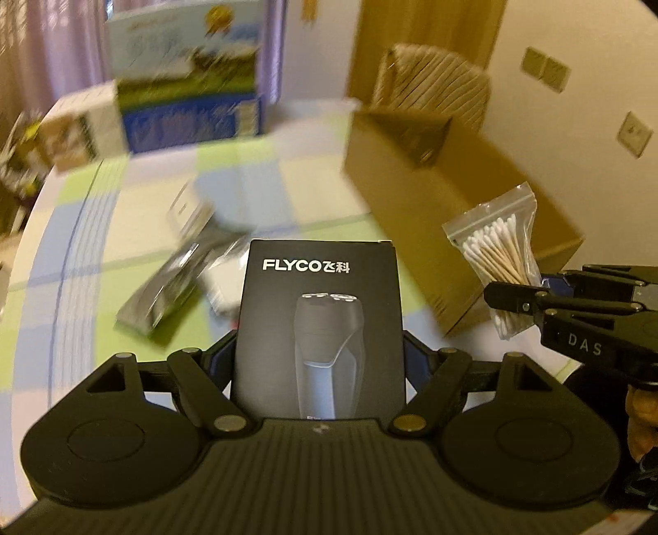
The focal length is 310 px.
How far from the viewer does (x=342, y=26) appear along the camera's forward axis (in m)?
0.696

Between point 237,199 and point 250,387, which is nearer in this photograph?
point 250,387

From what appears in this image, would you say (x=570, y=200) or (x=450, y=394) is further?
(x=570, y=200)

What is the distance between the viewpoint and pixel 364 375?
124 mm

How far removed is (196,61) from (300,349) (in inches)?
21.14

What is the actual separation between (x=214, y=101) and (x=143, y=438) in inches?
23.26

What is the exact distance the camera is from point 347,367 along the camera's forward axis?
126 millimetres

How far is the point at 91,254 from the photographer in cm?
36.4

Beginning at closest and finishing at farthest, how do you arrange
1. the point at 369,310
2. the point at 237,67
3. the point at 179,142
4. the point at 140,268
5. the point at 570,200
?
the point at 369,310, the point at 140,268, the point at 237,67, the point at 179,142, the point at 570,200

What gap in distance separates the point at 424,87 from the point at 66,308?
3.180 ft

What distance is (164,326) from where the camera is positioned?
31.7 centimetres

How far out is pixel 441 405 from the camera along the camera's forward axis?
6.6 centimetres

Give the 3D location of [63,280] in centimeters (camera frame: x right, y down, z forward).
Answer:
(-37.2, 2.8, 32.8)

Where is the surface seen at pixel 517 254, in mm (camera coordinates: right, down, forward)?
(140, -5, 185)

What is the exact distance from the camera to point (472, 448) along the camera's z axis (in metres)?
0.048

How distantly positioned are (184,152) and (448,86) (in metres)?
0.772

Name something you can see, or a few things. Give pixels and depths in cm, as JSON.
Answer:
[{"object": "checked tablecloth", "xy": [136, 214], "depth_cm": 42.4}, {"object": "open cardboard box", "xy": [432, 197], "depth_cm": 31.2}, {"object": "black FLYCO shaver box", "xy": [318, 329], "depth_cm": 13.4}]

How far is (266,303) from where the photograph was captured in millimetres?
140
